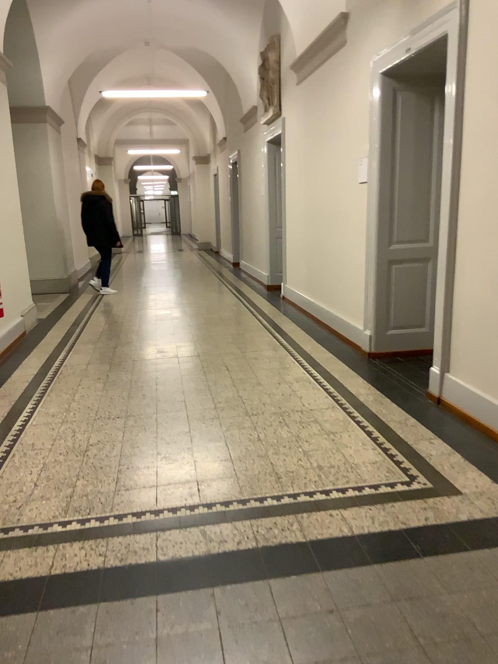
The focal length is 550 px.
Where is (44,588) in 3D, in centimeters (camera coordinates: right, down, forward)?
(-74, 95, 198)

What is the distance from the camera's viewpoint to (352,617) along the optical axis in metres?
1.80

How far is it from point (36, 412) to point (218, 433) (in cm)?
133

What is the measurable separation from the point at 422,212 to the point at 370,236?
0.49 meters

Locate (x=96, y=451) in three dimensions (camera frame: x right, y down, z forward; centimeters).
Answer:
(-86, 72, 310)

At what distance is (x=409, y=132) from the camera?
14.8 ft

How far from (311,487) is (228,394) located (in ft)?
4.76

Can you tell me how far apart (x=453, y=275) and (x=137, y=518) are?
7.96 ft

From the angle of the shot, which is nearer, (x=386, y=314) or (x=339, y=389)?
(x=339, y=389)

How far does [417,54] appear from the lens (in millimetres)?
3848

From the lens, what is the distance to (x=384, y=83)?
172 inches

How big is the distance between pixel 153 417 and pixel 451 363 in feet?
6.54

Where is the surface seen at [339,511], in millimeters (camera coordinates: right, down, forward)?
(406, 824, 2426)

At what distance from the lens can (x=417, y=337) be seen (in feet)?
16.0

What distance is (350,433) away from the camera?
10.7 ft

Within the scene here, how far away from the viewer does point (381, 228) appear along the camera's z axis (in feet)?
15.1

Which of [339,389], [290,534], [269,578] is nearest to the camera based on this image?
[269,578]

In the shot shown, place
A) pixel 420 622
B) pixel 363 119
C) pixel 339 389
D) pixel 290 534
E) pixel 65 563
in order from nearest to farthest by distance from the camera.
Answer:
1. pixel 420 622
2. pixel 65 563
3. pixel 290 534
4. pixel 339 389
5. pixel 363 119

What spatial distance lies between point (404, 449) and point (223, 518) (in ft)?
3.85

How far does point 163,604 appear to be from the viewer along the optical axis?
1.88m

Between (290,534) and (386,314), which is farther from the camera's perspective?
(386,314)

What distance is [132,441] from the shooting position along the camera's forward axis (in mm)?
3227
